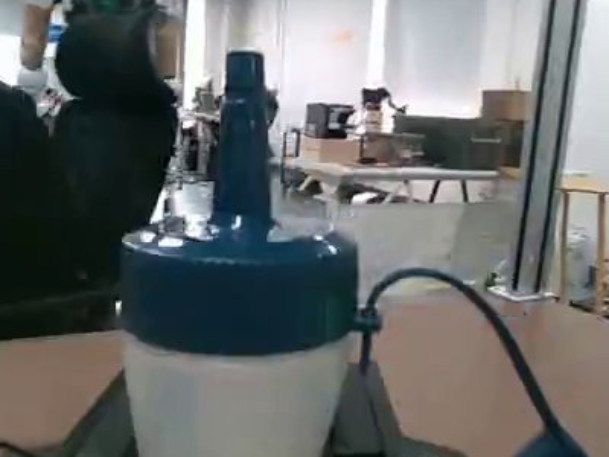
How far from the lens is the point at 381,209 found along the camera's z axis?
8.576 feet

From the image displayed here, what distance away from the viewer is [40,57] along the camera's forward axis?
1.860 meters

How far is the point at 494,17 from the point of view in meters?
4.760

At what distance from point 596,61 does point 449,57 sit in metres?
1.819

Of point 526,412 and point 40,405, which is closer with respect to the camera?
point 40,405

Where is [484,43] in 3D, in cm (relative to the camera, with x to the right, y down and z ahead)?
(149.3, -153.6, 485.2)

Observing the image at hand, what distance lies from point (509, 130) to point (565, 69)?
215.9cm

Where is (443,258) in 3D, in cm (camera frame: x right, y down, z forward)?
(66.1, 13.9, 283.8)

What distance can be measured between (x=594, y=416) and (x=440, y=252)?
92.72 inches

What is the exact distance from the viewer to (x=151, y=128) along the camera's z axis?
43.35 inches

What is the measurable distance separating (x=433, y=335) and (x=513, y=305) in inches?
6.77

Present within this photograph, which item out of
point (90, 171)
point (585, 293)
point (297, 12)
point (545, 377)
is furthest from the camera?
point (297, 12)

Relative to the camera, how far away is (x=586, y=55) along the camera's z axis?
355.8 centimetres

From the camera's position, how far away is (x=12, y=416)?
1.336ft

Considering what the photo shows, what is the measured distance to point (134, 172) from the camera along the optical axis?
3.618 ft

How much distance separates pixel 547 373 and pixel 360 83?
5.717 meters

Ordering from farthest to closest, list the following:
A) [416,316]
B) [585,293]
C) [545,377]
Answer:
1. [585,293]
2. [416,316]
3. [545,377]

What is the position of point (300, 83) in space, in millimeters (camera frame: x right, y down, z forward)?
(-46, -1631, 6533)

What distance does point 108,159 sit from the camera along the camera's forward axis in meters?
1.129

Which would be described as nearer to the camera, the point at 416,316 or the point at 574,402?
the point at 574,402

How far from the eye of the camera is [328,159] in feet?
8.185

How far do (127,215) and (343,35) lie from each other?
5385 millimetres
